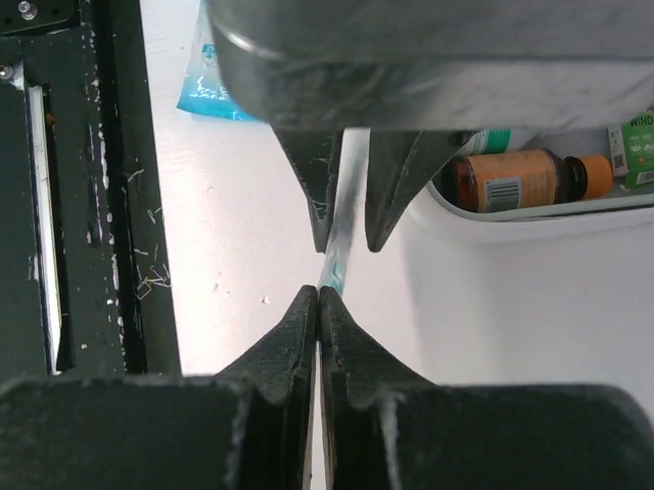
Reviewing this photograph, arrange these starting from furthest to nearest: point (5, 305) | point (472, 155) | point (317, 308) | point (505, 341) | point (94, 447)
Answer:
point (5, 305), point (505, 341), point (472, 155), point (317, 308), point (94, 447)

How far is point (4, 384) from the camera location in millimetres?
325

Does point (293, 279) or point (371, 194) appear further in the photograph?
point (293, 279)

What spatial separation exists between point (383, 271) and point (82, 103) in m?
0.274

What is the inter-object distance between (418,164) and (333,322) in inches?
2.25

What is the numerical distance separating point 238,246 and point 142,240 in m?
0.079

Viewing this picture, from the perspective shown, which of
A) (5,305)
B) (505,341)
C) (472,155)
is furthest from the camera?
(5,305)

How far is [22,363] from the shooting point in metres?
0.326

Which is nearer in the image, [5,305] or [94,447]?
[94,447]

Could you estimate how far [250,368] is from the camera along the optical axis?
81mm

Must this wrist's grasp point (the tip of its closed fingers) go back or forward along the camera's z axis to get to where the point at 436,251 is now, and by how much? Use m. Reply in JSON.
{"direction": "forward", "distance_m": 0.171}

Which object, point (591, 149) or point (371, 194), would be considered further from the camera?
point (591, 149)

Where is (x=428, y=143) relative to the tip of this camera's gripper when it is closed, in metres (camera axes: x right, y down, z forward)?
(0.032, -0.046, -0.023)

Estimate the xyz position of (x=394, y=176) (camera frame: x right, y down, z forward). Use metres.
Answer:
(0.022, -0.022, 0.142)

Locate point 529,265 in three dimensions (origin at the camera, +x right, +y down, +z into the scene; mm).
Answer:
(145, 15, 315)

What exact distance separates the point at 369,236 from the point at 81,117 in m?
0.287

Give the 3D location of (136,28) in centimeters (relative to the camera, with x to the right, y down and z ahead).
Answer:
(-15.8, -18.0, 35.9)

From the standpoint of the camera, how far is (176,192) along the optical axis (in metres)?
0.338

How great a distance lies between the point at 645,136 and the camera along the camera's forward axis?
29.0 cm

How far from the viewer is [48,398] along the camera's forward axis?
3.3cm

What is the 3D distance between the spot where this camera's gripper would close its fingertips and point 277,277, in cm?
18.0

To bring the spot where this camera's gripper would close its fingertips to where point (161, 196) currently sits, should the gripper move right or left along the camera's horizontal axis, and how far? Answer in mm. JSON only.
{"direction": "left", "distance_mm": 125}

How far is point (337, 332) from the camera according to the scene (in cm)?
10.1

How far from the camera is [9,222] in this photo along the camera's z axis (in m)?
0.338

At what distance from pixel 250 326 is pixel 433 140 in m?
0.235

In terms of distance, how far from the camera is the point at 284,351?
90mm

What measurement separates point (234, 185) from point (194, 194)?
3.2 centimetres
